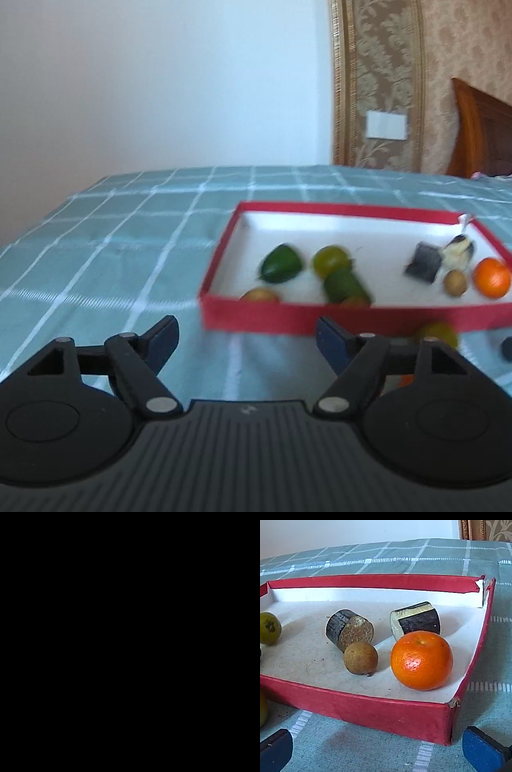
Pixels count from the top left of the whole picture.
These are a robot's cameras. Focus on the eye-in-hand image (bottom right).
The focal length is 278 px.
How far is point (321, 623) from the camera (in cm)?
31.1
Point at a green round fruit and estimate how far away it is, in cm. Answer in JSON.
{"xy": [265, 628], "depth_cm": 27.5}
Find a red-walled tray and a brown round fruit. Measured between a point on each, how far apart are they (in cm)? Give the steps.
Red-walled tray: pixel (392, 711), depth ≈ 15.1 cm
Brown round fruit: pixel (361, 658), depth ≈ 21.1 cm
Difference in the image plane ≈ 3.7 cm
Depth difference = 21.1 - 15.1 = 6.0 cm
Total distance = √(difference in the image plane² + depth difference²) = √(3.7² + 6.0²) = 7.0 cm
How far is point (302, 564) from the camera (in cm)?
55.0
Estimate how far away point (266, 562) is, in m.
0.702
